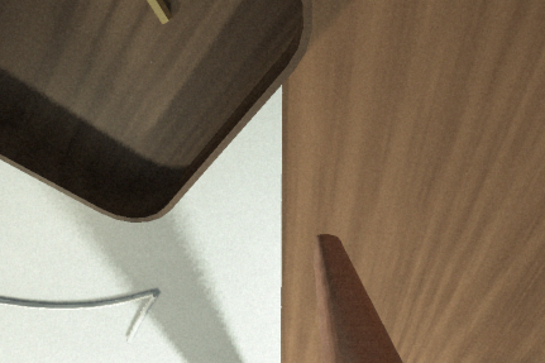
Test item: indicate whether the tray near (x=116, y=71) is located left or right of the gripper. left
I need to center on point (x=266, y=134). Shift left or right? right
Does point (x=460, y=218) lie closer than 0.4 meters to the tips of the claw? yes
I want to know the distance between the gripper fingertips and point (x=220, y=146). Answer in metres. approx. 0.08 meters
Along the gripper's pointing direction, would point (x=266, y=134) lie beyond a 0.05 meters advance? yes
